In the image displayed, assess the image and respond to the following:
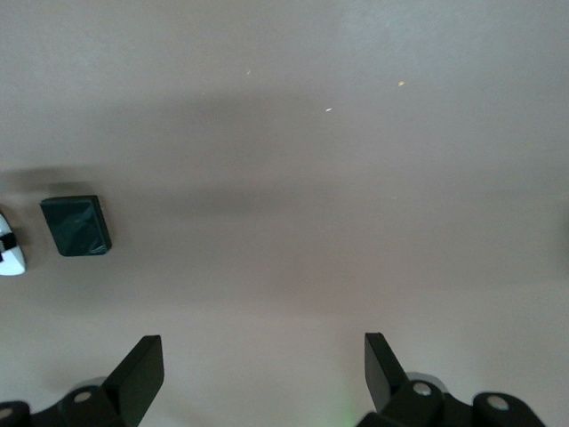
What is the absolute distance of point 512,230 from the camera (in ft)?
1.425

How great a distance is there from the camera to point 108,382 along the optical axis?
0.379 feet

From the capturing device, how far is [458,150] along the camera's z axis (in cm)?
39.9

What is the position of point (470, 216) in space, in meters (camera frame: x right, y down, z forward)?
(0.232, 0.002, 0.430)

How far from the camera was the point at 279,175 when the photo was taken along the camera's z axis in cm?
42.5

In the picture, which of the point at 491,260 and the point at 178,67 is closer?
the point at 178,67

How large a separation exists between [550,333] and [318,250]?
364mm

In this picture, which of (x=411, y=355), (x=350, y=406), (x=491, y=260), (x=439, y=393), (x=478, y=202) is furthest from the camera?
(x=350, y=406)

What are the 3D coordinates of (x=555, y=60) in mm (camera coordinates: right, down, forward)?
(280, -160, 356)

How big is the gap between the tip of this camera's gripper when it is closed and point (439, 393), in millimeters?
84

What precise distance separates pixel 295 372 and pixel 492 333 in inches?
11.99

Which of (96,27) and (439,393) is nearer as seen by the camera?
(439,393)

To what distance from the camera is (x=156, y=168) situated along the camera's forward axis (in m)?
0.432

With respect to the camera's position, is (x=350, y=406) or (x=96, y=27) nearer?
(x=96, y=27)

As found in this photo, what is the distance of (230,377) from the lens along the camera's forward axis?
1.877 ft

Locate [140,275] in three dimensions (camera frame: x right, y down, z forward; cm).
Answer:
(-21.2, 8.8, 49.9)

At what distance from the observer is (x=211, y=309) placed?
516mm

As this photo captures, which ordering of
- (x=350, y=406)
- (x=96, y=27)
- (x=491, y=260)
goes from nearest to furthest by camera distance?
(x=96, y=27), (x=491, y=260), (x=350, y=406)

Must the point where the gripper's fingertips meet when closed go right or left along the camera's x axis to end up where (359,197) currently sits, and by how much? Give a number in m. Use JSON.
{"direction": "right", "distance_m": 0.102}

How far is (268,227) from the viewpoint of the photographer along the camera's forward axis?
0.454 metres

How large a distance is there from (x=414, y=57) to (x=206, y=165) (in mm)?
265

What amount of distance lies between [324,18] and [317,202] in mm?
205

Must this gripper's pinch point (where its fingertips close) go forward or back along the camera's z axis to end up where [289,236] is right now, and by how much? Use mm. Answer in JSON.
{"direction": "forward", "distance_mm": 294}

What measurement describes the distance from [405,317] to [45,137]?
0.538 m

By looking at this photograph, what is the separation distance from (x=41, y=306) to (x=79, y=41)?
0.403 metres

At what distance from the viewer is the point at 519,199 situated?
16.45 inches

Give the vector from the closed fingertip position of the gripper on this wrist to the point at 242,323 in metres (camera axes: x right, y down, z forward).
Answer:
(-0.057, 0.105, 0.360)
